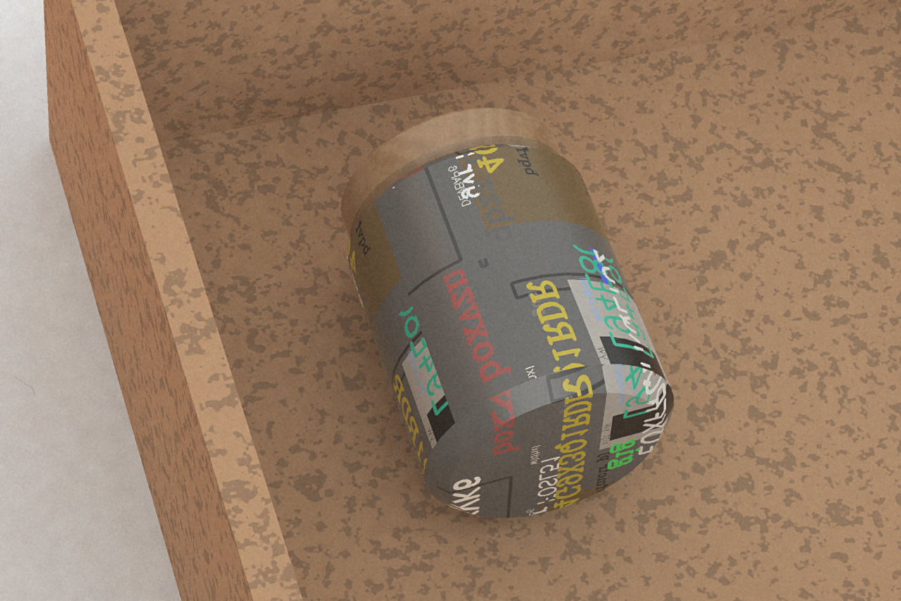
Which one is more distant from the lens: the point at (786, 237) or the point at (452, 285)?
Probably the point at (786, 237).

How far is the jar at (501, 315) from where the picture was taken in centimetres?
It's 75.1 cm away.

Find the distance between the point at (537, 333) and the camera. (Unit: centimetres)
74.7 cm, roughly.

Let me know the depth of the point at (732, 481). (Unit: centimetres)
Somewhere near 81.8 cm.

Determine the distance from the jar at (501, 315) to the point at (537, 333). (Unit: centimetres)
They're about 1.2 cm apart.

